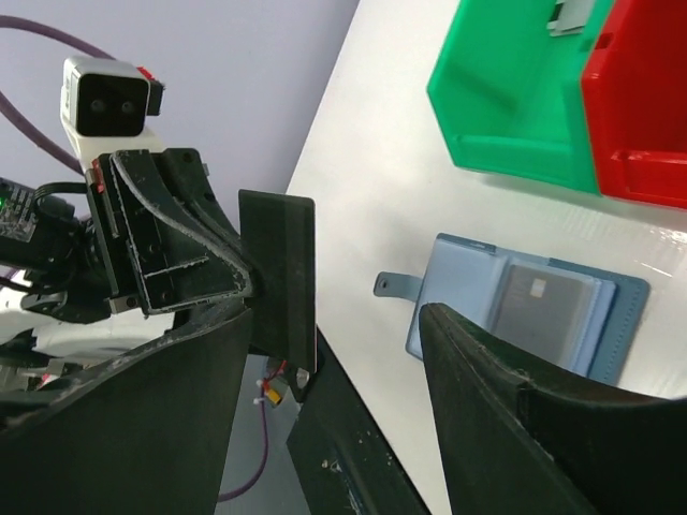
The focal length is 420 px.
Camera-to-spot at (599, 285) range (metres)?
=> Depth: 0.228 m.
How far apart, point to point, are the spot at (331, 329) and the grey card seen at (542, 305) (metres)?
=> 0.270 m
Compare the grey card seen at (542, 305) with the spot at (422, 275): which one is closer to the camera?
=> The grey card seen at (542, 305) is closer to the camera.
